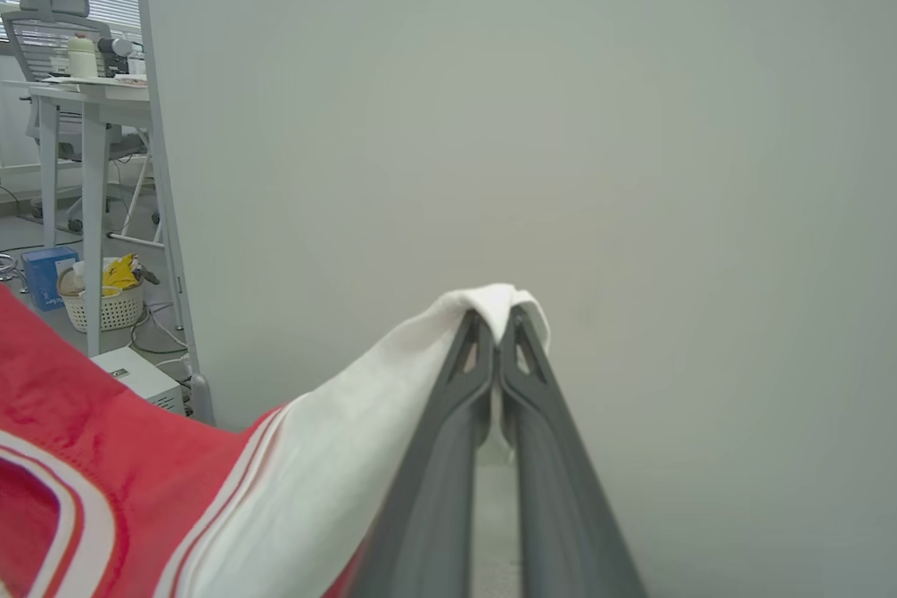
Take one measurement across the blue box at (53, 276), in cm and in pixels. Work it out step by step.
True size: about 21.5 cm
Endpoints: (47, 248), (60, 307)
Size in the image = sqrt((60 - 47)^2 + (307 - 248)^2) = 60 px
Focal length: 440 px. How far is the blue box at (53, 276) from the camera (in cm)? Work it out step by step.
Depth = focal length * true size / size in the image = 440 * 21.5 / 60 = 157.7 cm
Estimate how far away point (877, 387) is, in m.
0.428
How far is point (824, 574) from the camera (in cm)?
51.1
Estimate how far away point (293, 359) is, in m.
0.763
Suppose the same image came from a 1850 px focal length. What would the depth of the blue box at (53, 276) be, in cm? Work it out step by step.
Depth = focal length * true size / size in the image = 1850 * 21.5 / 60 = 662.9 cm
